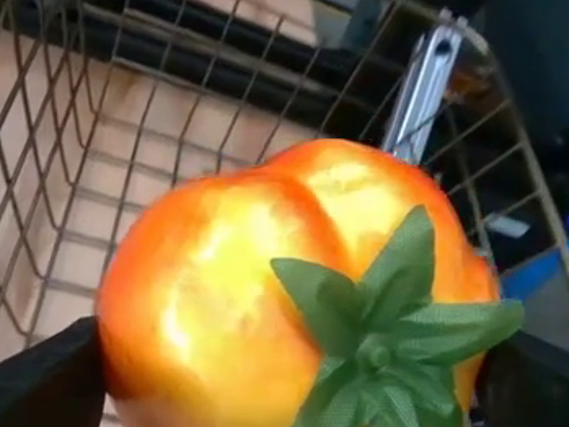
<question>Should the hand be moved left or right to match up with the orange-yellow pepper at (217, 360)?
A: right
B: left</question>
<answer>B: left</answer>
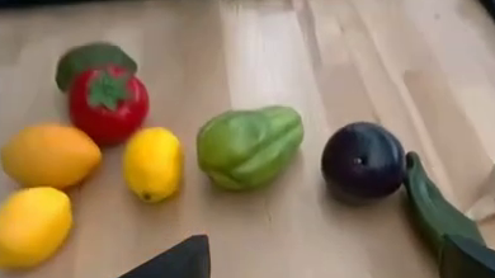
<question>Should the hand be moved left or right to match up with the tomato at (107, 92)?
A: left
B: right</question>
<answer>A: left</answer>
